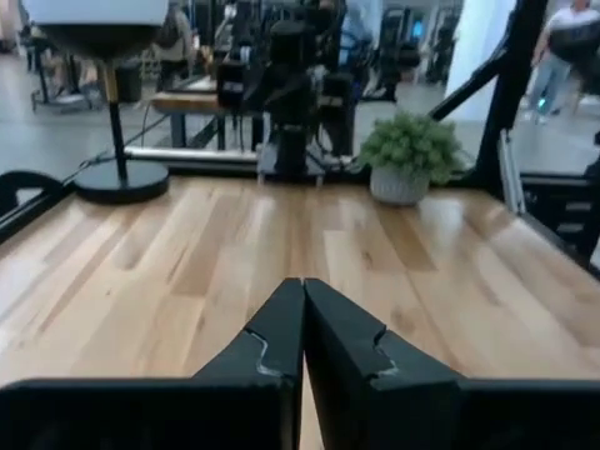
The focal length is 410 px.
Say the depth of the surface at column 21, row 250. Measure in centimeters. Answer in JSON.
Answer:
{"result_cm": 48.1}
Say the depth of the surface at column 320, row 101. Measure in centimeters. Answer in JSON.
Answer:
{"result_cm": 54.2}
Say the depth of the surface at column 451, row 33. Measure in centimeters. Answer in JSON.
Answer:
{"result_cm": 432.8}
